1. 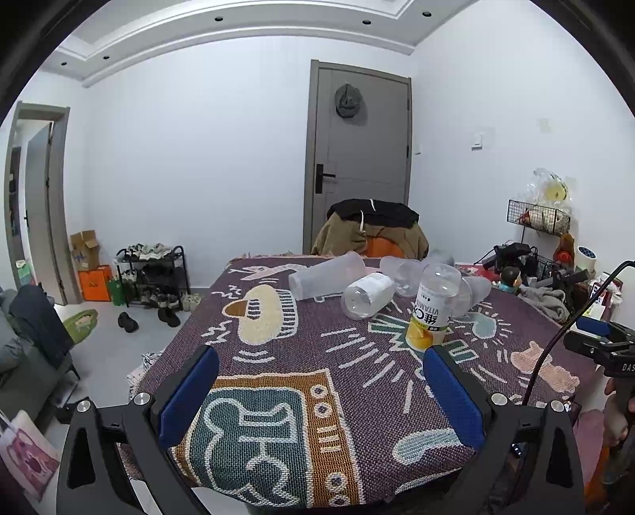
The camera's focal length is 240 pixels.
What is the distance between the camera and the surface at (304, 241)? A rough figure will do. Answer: Approximately 201 centimeters.
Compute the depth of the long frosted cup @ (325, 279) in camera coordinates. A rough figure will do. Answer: Estimated at 50 centimeters.
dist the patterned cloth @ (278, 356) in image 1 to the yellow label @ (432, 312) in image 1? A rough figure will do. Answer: It's about 23 centimeters.
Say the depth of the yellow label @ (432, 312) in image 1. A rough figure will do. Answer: 32 centimeters from the camera.
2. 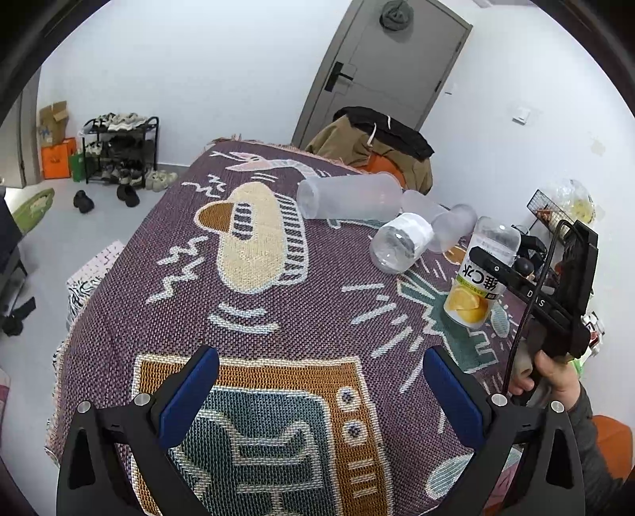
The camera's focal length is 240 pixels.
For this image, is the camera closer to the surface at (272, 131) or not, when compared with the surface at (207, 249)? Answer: no
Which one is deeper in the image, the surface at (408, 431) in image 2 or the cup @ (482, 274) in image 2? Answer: The cup @ (482, 274) in image 2 lies farther out.
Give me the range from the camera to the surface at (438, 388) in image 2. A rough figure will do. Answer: Somewhere near 9 centimeters.
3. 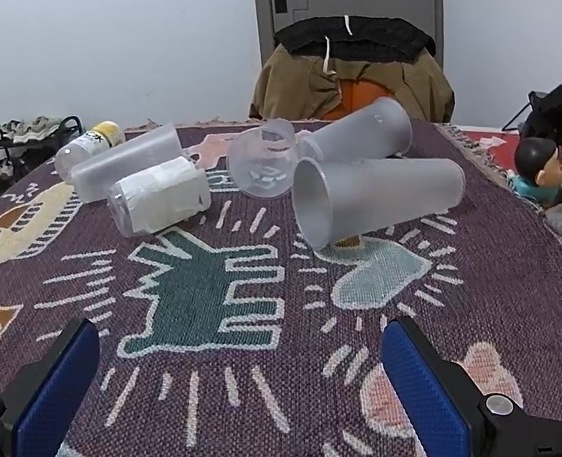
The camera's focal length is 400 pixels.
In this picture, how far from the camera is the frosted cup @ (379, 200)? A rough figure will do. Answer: Maybe 37 centimeters.
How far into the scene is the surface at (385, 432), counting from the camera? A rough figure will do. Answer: It's roughly 22 centimeters from the lens.
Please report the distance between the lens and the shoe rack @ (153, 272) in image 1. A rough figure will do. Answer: 170 centimeters.
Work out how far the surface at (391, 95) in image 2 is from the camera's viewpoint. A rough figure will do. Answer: The camera is 138 centimeters from the surface at (391, 95) in image 2.
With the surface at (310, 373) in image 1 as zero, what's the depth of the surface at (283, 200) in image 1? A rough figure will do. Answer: About 156 centimeters further away.
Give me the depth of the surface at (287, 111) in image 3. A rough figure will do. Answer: I'd estimate 121 centimeters.
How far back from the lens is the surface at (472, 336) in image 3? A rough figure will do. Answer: Around 28 centimeters.
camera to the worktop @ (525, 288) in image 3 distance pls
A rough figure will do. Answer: Looks like 31 centimeters.
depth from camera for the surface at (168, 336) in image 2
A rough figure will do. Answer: It's 16 centimeters away.
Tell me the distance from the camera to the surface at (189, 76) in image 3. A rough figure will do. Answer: Close to 186 centimeters.
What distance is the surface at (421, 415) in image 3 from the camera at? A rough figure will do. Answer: Depth: 9 centimeters.
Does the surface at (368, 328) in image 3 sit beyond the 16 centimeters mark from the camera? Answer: yes
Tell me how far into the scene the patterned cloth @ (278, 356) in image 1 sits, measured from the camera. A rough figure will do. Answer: 33 centimeters, roughly.
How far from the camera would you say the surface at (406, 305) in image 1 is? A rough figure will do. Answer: It's 50 centimeters away.
